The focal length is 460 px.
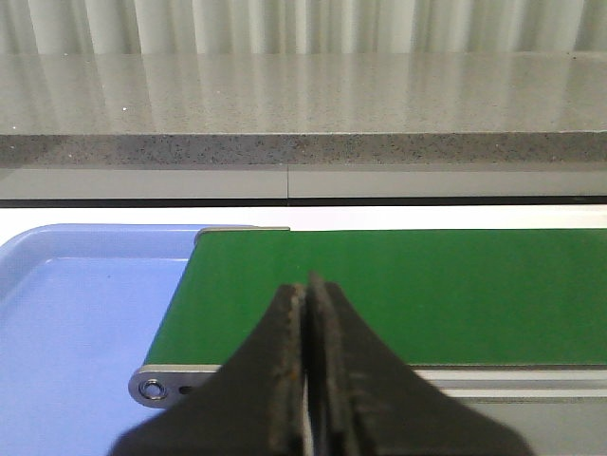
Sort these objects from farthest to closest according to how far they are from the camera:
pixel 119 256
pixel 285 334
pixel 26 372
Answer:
pixel 119 256, pixel 26 372, pixel 285 334

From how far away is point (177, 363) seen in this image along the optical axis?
0.255m

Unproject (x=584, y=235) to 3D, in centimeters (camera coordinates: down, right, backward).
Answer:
(2.2, 22.2, -37.1)

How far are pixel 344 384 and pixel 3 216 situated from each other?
0.615 meters

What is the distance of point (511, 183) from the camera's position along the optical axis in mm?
567

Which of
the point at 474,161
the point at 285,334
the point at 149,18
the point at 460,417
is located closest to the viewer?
the point at 460,417

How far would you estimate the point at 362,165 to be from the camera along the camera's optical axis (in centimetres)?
55.2

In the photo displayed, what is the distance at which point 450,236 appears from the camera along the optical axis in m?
0.373

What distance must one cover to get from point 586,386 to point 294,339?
9.09 inches

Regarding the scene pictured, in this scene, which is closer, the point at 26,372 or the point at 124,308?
the point at 26,372

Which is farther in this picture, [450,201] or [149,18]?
[149,18]

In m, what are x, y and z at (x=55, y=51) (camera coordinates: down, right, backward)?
(-0.336, -0.540, -1.019)

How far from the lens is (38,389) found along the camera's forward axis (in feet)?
1.072

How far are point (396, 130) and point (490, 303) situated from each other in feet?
0.933

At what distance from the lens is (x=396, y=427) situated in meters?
0.060

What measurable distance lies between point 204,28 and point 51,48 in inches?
13.14

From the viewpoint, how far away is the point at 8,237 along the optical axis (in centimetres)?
51.2

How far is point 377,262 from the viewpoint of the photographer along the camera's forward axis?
342 millimetres

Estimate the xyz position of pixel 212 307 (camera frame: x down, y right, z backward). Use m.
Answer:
(0.064, -0.058, -0.298)

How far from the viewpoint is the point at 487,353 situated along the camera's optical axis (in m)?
0.258

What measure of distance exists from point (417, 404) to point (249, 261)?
28.4cm

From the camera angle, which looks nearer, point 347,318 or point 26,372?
point 347,318

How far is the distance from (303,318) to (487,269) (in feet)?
0.845
